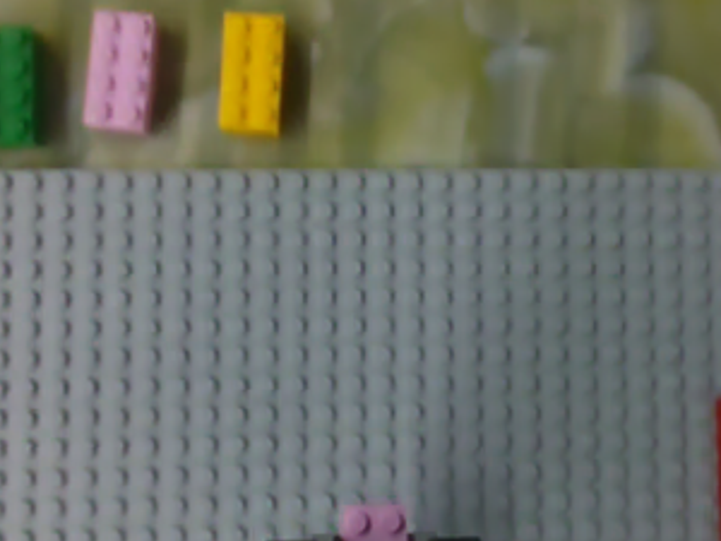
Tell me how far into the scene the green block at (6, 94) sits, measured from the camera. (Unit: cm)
28.9 cm.
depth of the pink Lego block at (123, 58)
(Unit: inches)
11.5 in.
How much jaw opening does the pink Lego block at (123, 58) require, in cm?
1.6 cm.
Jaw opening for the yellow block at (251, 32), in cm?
1.5 cm.
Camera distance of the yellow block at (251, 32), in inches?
11.6 in.
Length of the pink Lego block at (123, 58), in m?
0.032 m.
